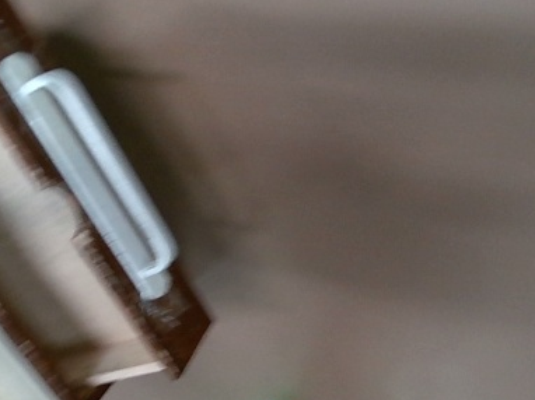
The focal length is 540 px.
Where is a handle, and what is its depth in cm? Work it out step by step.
Pixel: (53, 101)
Endpoints: (20, 51), (170, 283)
Size in pixels = sqrt((170 - 20)^2 + (283 - 51)^2) = 276 px
True size ≈ 21.0 cm
Depth = focal length * true size / size in pixels = 540 * 21.0 / 276 = 41.1 cm
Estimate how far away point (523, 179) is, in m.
0.450
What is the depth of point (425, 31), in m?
0.416
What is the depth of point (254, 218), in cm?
57.2
